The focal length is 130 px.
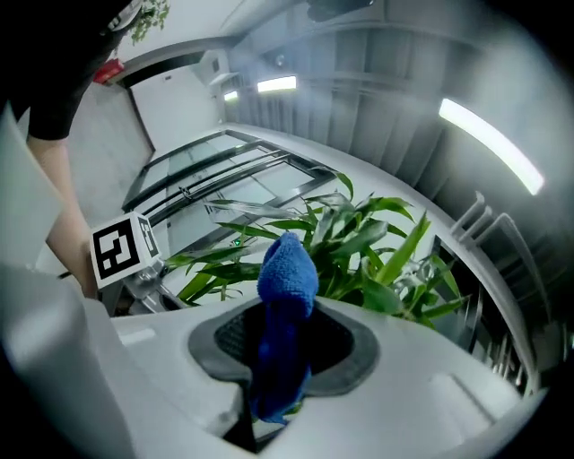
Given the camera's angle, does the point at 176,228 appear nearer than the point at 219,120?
Yes

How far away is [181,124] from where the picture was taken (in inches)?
119.34

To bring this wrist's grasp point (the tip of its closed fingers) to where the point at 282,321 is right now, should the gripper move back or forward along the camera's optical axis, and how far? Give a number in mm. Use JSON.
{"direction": "back", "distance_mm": 31}

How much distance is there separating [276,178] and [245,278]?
1.41 metres

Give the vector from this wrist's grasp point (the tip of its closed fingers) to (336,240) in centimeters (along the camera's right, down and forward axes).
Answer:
(8.2, -3.5, 9.5)

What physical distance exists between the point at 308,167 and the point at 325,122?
1.07 m

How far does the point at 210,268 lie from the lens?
236mm

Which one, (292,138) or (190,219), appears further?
(292,138)

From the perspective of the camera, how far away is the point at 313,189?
4.136 feet

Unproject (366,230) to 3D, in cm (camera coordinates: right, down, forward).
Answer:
(14.0, 0.3, 22.2)

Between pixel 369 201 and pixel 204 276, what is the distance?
450mm

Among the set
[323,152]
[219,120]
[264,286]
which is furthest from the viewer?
[219,120]

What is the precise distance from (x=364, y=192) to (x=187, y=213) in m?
1.82

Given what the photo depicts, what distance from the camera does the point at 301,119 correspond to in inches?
85.30

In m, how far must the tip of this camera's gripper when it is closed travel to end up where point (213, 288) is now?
0.32

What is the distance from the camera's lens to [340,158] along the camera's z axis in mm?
1739

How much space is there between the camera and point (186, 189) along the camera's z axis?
1342mm

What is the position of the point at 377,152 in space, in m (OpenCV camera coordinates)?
(1.234, -1.053, 1.528)

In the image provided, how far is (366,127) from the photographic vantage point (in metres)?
1.44

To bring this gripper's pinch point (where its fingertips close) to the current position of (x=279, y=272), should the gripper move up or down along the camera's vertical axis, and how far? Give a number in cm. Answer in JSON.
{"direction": "up", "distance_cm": 2.8}

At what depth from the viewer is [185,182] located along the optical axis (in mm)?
1646

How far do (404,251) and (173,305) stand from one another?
364 millimetres

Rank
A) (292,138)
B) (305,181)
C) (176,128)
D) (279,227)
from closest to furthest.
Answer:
(279,227) → (305,181) → (292,138) → (176,128)

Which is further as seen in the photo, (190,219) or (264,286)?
(190,219)

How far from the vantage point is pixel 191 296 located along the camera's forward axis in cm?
27.1

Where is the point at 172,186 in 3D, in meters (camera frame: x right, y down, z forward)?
(-1.710, -0.627, 1.612)

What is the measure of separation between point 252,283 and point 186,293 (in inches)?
18.70
